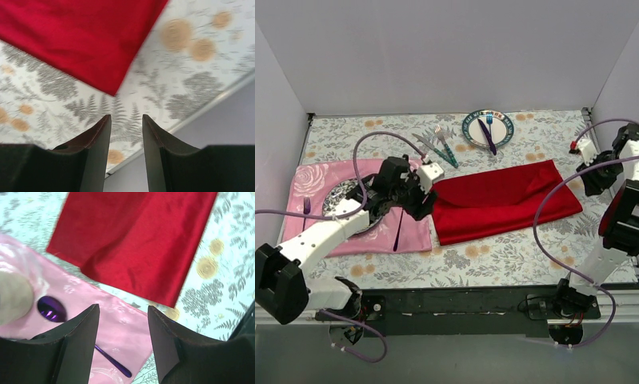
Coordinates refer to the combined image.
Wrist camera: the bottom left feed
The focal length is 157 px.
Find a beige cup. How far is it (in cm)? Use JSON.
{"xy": [12, 298], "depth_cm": 21.8}
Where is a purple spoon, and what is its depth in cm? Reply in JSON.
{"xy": [52, 308], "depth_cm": 26.1}
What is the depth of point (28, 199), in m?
0.27
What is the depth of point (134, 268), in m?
0.28
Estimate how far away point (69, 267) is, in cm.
27.8
